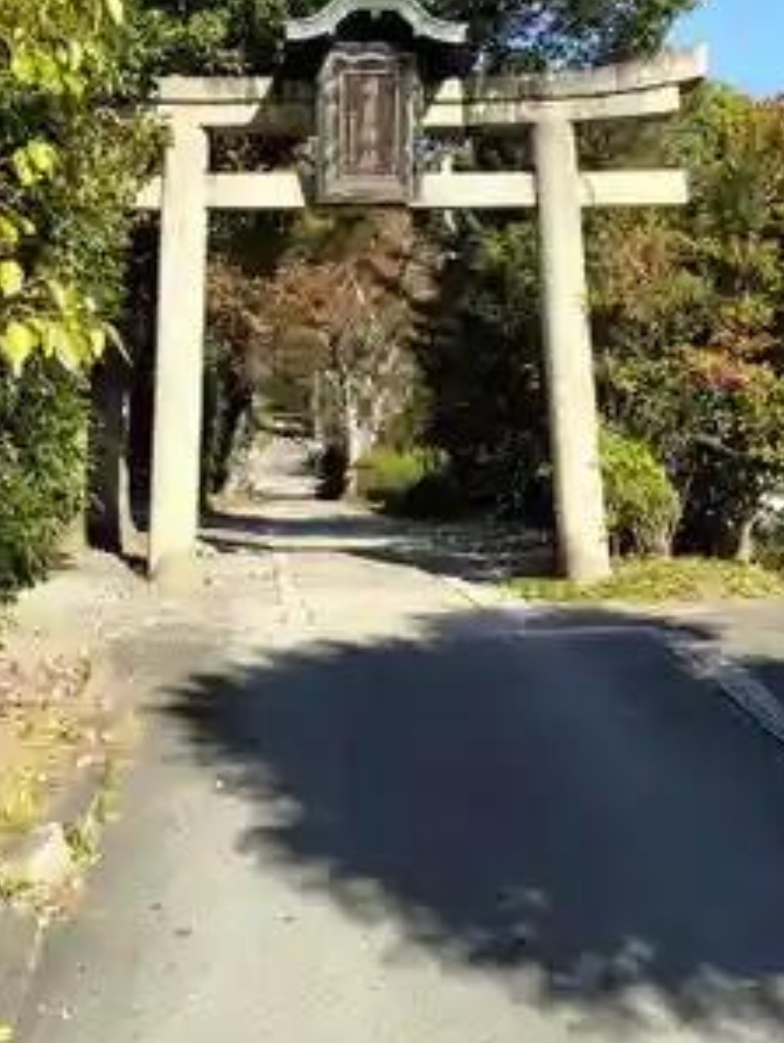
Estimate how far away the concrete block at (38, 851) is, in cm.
637.5
